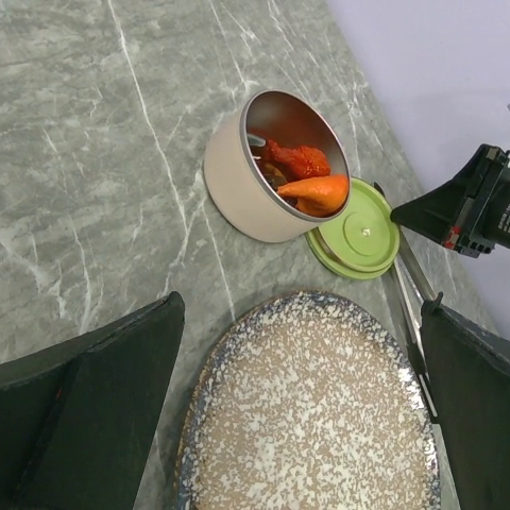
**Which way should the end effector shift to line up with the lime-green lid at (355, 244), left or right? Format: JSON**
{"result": "right"}

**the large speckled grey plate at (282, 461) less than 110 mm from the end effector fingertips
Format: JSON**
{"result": false}

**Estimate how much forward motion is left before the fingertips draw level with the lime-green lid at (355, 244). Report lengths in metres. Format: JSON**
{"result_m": 0.195}

